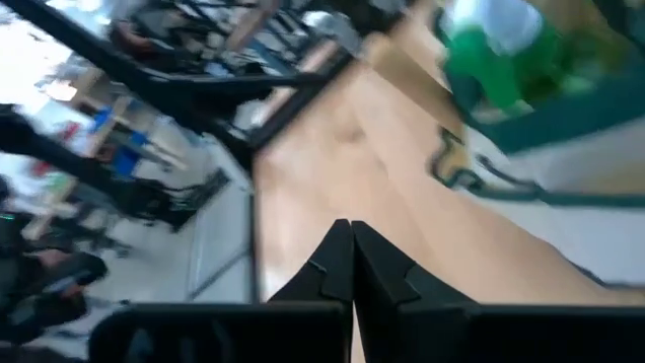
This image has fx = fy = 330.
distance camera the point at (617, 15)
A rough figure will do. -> ~15 cm
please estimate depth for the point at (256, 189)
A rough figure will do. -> ~63 cm
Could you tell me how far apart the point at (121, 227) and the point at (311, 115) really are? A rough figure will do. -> ~422 cm
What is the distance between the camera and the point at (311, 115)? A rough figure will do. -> ~62 cm
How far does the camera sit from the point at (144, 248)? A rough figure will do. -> ~371 cm
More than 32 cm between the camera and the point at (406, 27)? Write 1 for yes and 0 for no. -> 1
